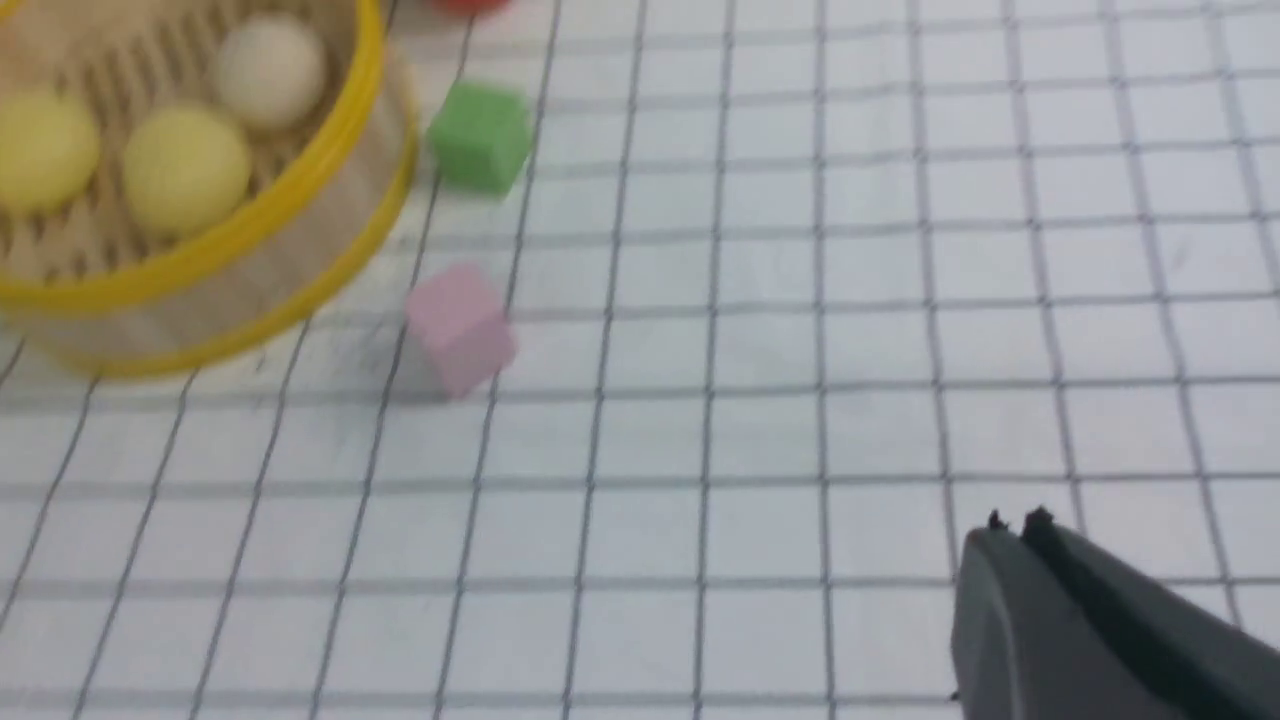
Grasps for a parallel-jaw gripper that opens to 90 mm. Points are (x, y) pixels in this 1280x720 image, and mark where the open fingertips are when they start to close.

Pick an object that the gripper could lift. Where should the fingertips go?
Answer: [[410, 371], [526, 306]]

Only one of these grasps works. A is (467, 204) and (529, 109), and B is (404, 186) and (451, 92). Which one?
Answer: A

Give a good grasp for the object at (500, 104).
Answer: [[447, 213], [527, 97]]

